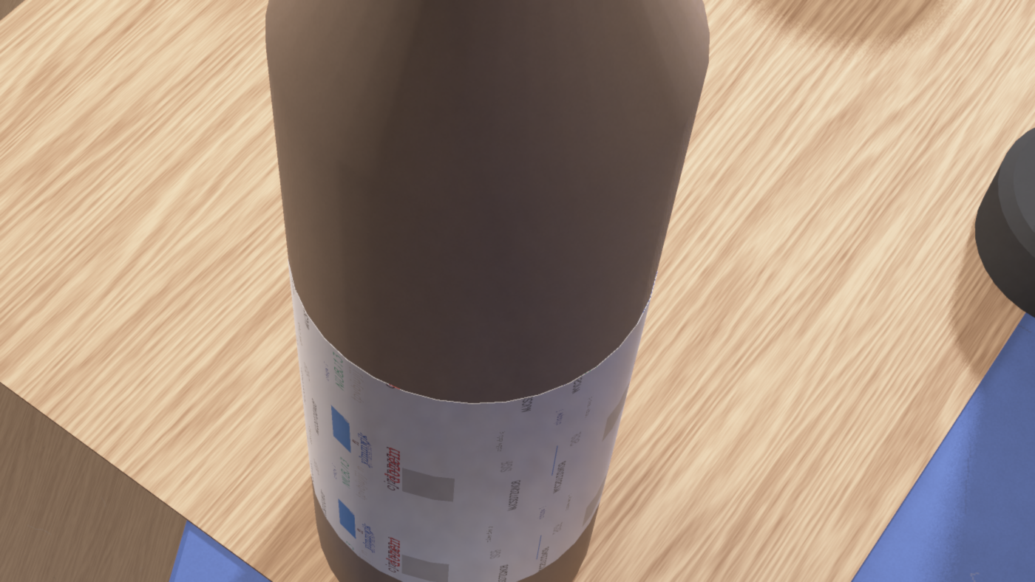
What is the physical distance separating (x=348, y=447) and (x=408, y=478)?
1.8 cm

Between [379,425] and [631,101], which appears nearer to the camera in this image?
[631,101]

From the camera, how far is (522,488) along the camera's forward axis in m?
0.418

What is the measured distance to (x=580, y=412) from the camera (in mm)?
397

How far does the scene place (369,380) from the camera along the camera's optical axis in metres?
0.378

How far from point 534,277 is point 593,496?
14.8cm

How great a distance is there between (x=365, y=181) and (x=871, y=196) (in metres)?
0.330

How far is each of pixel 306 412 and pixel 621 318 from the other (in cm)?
11.1

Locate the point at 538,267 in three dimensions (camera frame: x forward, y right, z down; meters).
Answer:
(0.328, 0.004, -0.005)

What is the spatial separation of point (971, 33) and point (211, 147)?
29.3 centimetres

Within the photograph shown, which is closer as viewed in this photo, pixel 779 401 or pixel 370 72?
pixel 370 72

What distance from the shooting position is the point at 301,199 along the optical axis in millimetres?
340

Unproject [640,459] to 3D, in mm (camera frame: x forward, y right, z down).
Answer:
(541, 40, 55)

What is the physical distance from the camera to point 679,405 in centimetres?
55.2

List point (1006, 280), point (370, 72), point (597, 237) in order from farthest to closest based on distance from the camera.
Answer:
point (1006, 280), point (597, 237), point (370, 72)

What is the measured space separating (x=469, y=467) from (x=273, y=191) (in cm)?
21.4

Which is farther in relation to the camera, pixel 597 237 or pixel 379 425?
pixel 379 425

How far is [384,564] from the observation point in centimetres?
46.8

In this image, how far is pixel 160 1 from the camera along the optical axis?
0.629m

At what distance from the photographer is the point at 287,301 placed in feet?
1.851

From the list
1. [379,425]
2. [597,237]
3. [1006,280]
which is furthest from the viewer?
[1006,280]

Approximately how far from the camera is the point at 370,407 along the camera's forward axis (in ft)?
1.277

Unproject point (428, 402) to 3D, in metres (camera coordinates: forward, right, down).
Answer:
(0.376, -0.020, 0.025)
